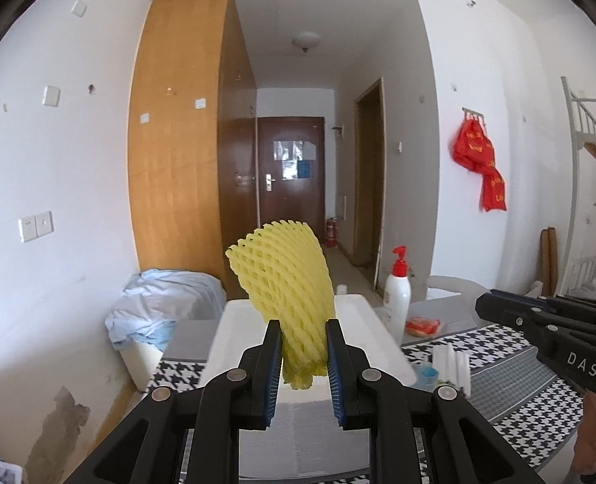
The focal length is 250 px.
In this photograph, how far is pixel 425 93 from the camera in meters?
1.25

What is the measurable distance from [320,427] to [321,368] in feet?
0.35

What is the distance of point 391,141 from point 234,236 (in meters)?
1.45

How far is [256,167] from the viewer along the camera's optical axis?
3.62m

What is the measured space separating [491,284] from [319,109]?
332.1 cm

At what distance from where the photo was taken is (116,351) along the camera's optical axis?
3.172 ft

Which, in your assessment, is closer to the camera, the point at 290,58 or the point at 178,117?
the point at 178,117

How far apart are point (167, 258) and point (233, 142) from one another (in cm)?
94.3

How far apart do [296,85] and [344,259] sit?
106.87 inches

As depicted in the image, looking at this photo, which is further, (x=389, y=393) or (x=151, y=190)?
(x=151, y=190)

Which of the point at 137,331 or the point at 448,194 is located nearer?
the point at 137,331

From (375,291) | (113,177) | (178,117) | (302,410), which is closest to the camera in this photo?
(302,410)

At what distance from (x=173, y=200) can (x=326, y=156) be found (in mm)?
2877

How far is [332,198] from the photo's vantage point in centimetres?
386.9

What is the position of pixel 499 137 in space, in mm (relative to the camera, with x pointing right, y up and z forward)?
(1388, 766, 1215)

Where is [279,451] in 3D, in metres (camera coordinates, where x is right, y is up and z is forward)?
(-0.018, -0.189, 0.168)

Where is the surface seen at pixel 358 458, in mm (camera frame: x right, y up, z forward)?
(64, -226, 186)

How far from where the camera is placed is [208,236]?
135.8 centimetres

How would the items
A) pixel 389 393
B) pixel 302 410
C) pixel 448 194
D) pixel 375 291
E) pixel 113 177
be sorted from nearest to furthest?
pixel 389 393
pixel 302 410
pixel 113 177
pixel 448 194
pixel 375 291

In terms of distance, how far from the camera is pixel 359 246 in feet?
9.63

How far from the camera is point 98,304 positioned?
89.9 cm

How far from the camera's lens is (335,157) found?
146.42 inches

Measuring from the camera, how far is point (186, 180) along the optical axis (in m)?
1.27
